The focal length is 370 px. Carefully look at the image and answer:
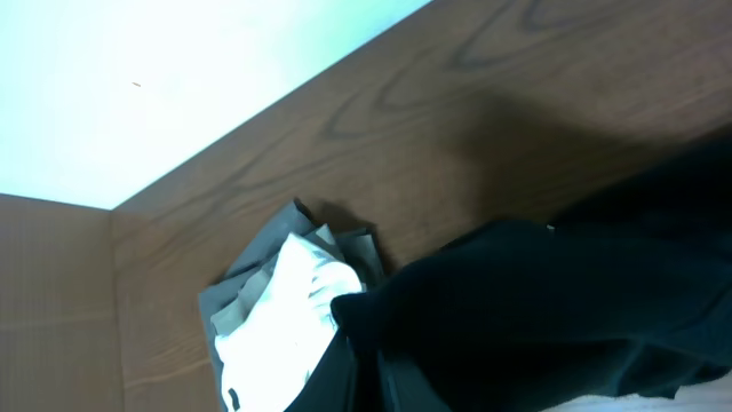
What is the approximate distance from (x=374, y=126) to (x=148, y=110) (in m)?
0.333

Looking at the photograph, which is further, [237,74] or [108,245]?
[108,245]

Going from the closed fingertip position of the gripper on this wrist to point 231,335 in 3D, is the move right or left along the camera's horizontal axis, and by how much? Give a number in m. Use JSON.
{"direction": "left", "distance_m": 0.146}

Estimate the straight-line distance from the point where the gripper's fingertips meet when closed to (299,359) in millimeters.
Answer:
325

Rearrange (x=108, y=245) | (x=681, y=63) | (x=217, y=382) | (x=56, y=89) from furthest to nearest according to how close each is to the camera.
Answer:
(x=108, y=245)
(x=217, y=382)
(x=56, y=89)
(x=681, y=63)

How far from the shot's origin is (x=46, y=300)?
61.1cm

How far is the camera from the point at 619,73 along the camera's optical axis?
385mm

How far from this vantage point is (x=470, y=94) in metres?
0.454

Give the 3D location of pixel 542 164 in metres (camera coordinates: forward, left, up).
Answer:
(0.405, -0.191, 0.046)

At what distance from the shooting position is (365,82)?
20.77 inches

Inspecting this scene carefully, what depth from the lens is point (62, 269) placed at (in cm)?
64.7

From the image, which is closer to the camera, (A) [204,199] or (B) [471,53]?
(B) [471,53]

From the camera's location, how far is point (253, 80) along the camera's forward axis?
546 mm

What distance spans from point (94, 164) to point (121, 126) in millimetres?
118

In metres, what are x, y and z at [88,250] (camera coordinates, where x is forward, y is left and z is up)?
(0.694, 0.529, -0.082)

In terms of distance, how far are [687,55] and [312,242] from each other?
42.6cm

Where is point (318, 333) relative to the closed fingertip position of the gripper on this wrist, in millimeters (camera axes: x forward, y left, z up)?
(280, 50, -95)

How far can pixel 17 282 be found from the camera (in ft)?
1.927

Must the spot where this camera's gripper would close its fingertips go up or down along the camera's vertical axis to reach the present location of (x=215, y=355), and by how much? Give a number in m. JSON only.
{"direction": "down", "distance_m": 0.178}

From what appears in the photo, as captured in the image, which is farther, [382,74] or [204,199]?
[204,199]

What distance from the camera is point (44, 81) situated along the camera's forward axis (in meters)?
0.445

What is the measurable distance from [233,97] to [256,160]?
10.1 cm

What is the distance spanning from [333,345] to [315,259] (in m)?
0.329

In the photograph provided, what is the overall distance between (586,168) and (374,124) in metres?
0.262

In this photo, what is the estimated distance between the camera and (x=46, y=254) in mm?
635

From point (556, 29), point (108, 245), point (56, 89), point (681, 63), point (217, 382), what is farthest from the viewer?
point (108, 245)

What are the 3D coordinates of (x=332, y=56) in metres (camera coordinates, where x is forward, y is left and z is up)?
(0.548, 0.054, 0.222)
